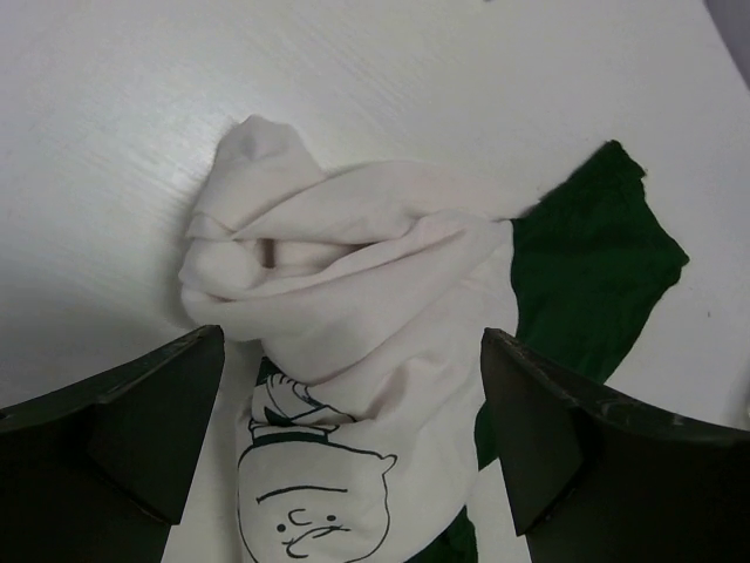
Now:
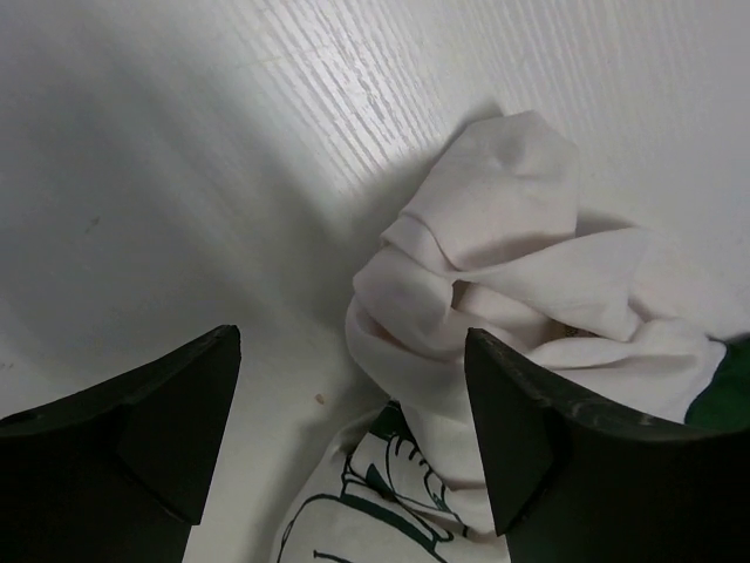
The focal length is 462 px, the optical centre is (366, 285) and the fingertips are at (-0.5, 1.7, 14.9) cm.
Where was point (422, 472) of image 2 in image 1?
[290, 387]
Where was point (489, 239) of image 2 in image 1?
[256, 206]
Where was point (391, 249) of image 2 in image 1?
[195, 240]
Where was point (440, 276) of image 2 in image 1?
[227, 241]
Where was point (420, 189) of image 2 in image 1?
[201, 196]
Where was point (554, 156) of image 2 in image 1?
[278, 136]
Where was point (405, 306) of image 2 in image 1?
[215, 272]
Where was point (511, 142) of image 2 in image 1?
[245, 140]
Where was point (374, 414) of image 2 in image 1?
[257, 373]
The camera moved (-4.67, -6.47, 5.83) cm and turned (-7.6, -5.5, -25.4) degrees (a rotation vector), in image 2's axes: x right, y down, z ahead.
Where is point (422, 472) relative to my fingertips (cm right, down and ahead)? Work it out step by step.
Match in image 1: (290, 387)
Lens distortion: small
Without the rotation = (290, 387) rotated by (7.6, 5.5, 25.4) degrees = (312, 294)
Shift in y = 294 - 472 = -178 px
Pixels from centre = 294 - 285 = 9 px
Depth = (focal length * move down - pixels from centre * move ahead) / shift = (462 * (-6.47) - 9 * 5.83) / (-178) = (-2989.14 - 52.47) / (-178) = -3041.61 / (-178) = 17.1 cm
Right of the camera = (x - centre x) * depth / focal length = (422 - 366) * 17.1 / 462 = 2.1 cm
Down from the camera = (y - centre y) * depth / focal length = (472 - 285) * 17.1 / 462 = 6.9 cm
From the fingertips = (right, down, depth) - fingertips = (2.1, 6.9, 17.1) - (-0.5, 1.7, 14.9) = (2.6, 5.2, 2.2) cm
Between the fingers? no
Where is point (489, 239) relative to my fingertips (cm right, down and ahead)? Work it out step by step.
Match in image 1: (256, 206)
Lens distortion: small
Without the rotation = (256, 206) rotated by (7.6, 5.5, 25.4) degrees = (356, 113)
Shift in x = 356 - 489 = -133 px
Pixels from centre = 356 - 366 = -10 px
Depth = (focal length * move right - pixels from centre * move ahead) / shift = (462 * (-4.67) - (-10) * 5.83) / (-133) = (-2157.54 - (-58.3)) / (-133) = -2099.24 / (-133) = 15.8 cm
Right of the camera = (x - centre x) * depth / focal length = (489 - 366) * 15.8 / 462 = 4.2 cm
Down from the camera = (y - centre y) * depth / focal length = (239 - 285) * 15.8 / 462 = -1.6 cm
From the fingertips = (right, down, depth) - fingertips = (4.2, -1.6, 15.8) - (-0.5, 1.7, 14.9) = (4.7, -3.3, 0.9) cm
Between the fingers? no
